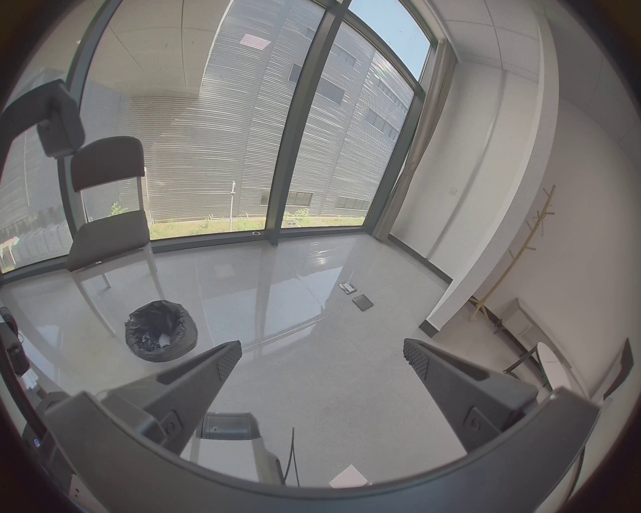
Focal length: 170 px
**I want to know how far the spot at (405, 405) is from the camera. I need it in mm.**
Somewhere near 655 millimetres.

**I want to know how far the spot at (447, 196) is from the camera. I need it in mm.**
Somewhere near 1810 millimetres.

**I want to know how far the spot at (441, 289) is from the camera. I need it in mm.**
Somewhere near 1773 millimetres.

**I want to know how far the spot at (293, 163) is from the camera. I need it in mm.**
Somewhere near 1167 millimetres.

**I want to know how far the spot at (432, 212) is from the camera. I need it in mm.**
Somewhere near 1998 millimetres.

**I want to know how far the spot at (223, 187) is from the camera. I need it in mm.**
Somewhere near 1109 millimetres.

